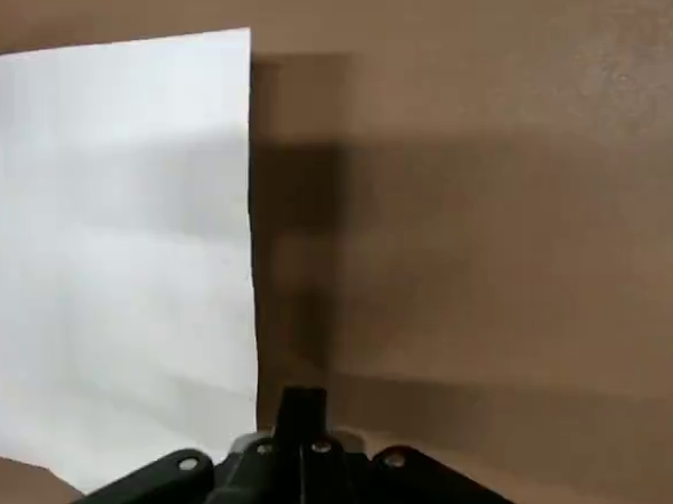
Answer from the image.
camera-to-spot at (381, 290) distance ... 0.154 m.
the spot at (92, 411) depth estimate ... 0.215 m.
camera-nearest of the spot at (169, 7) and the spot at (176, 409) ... The spot at (169, 7).
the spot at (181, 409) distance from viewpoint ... 0.194 m.
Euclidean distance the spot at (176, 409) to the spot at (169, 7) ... 0.164 m.
